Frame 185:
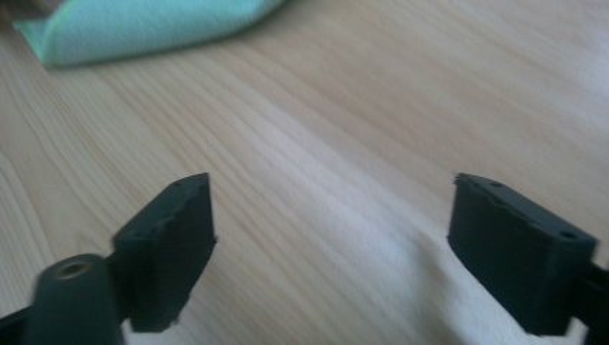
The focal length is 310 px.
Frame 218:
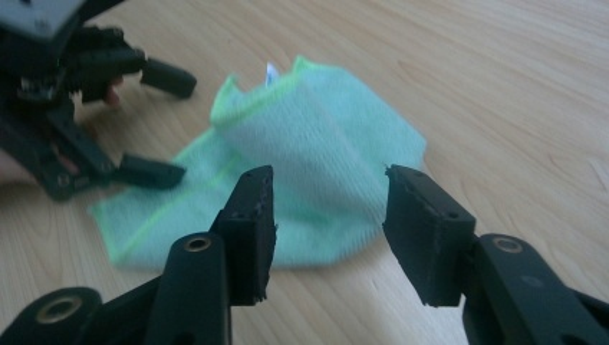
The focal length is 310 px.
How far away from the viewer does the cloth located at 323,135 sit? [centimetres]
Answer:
18.0
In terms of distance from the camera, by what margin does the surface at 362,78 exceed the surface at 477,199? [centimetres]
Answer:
6.5
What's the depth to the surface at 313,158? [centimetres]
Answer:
17.9
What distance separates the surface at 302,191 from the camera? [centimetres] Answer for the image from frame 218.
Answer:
18.8
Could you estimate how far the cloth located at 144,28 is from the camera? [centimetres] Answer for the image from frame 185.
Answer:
18.0
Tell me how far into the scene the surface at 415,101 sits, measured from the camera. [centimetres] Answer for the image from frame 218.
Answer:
23.0
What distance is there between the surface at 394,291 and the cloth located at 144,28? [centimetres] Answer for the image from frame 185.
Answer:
19.1
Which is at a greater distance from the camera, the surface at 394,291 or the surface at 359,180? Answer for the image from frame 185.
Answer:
surface at 359,180
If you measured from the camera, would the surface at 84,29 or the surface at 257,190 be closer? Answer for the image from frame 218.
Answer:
surface at 257,190
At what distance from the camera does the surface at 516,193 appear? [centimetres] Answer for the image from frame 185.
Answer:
7.9
